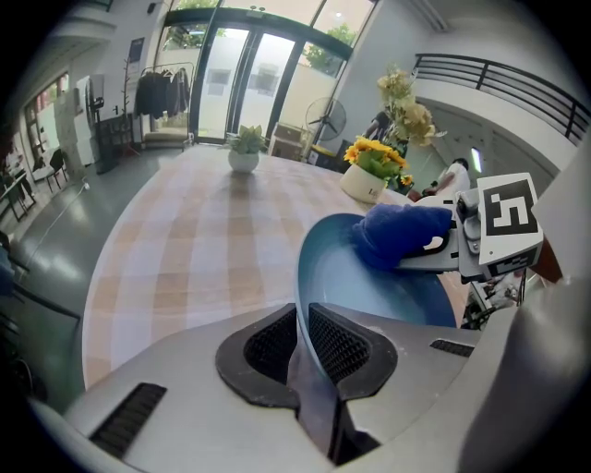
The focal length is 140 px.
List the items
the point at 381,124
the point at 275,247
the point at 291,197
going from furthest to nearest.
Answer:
the point at 381,124
the point at 291,197
the point at 275,247

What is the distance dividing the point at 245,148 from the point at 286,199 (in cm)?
11.9

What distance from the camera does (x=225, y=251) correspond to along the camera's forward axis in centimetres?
13.2

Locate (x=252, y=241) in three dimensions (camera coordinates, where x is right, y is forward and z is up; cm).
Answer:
(-5.3, 15.3, -0.7)

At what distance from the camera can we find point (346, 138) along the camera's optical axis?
8.319 ft

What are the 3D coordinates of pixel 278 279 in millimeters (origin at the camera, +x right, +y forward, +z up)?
(-21, 131, -43)

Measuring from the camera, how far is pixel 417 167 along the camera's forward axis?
3629mm

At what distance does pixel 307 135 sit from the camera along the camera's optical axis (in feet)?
7.59

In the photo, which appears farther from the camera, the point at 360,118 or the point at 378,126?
the point at 360,118

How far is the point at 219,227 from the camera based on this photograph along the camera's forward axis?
0.489 feet

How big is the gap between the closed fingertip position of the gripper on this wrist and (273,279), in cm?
4.0

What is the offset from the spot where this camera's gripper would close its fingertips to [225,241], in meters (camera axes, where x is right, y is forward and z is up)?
(-0.087, 0.031, 0.046)

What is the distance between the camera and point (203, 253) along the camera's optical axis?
12.1cm

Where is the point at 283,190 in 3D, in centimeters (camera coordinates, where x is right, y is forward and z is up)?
(-3.2, 26.0, 8.5)

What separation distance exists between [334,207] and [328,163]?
2.42 metres

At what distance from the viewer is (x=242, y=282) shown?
0.384 feet

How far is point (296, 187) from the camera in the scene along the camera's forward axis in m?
0.29

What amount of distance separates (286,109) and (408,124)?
2.97m

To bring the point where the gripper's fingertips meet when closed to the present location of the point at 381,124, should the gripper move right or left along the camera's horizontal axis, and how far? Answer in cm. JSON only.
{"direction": "right", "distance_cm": 98.1}

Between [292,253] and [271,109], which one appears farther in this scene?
[271,109]

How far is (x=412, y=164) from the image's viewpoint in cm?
350.2

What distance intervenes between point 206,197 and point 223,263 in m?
0.11

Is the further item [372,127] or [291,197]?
[372,127]

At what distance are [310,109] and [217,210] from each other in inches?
109.49

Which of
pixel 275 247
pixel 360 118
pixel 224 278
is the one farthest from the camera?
pixel 360 118

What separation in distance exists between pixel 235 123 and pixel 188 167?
2.99m
